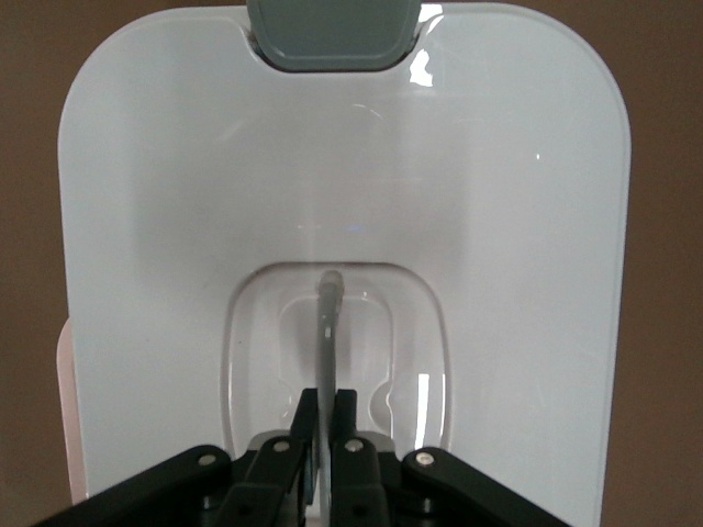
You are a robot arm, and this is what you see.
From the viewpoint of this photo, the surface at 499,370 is 6.8 in away.
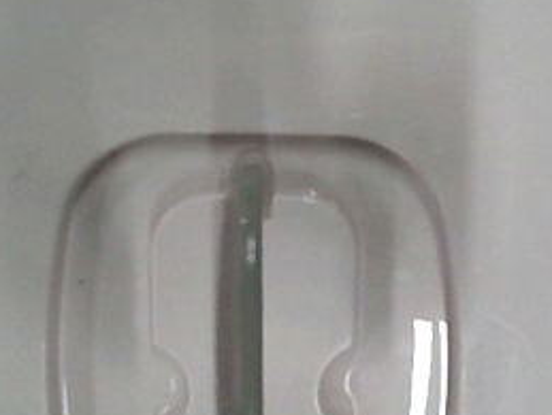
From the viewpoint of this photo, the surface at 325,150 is 7.5 in away.
